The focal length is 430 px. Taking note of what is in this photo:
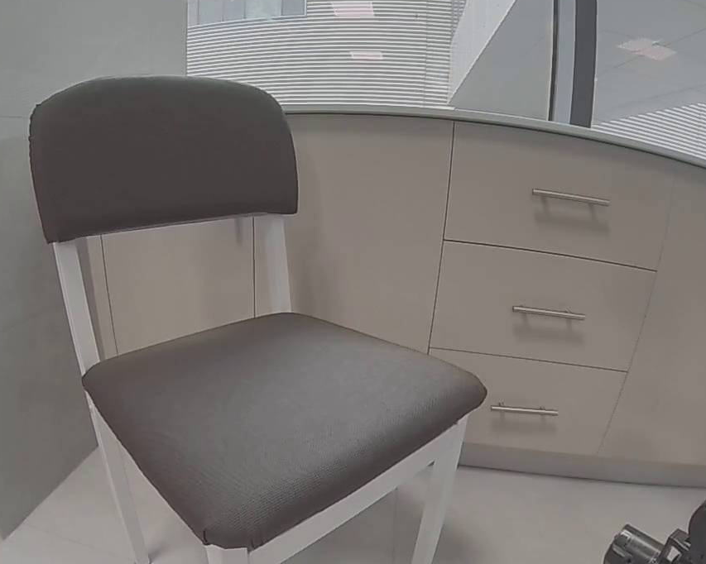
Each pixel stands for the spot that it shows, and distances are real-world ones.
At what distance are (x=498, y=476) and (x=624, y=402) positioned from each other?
0.354m

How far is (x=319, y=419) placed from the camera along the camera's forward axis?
14.99 inches

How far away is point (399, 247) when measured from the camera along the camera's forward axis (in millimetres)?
854

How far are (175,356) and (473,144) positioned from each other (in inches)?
24.93

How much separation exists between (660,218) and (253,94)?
77.7 centimetres

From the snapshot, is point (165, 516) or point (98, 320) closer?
point (165, 516)

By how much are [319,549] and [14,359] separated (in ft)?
2.367

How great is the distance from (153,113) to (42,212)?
186 millimetres

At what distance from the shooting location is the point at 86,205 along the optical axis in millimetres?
457

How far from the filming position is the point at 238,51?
1.345 m

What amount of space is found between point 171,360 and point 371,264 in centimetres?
47.8

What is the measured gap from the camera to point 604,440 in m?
0.904

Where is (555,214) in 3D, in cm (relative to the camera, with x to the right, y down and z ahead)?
(38.6, -13.7, 80.3)

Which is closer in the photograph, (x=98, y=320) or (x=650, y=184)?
(x=650, y=184)

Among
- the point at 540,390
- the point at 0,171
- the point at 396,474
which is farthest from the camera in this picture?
the point at 540,390

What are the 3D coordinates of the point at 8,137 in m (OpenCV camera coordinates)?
(-0.619, -0.303, 0.644)

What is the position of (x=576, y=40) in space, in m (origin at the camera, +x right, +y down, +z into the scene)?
(0.630, -0.694, 1.106)

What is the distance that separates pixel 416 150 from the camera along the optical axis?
0.805 meters

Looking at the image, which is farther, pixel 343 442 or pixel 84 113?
pixel 84 113

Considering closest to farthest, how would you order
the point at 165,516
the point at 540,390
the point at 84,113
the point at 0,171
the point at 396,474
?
the point at 396,474
the point at 84,113
the point at 0,171
the point at 165,516
the point at 540,390

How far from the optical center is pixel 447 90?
1.326 metres

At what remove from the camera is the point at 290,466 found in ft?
1.025

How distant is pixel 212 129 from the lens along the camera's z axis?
575 millimetres
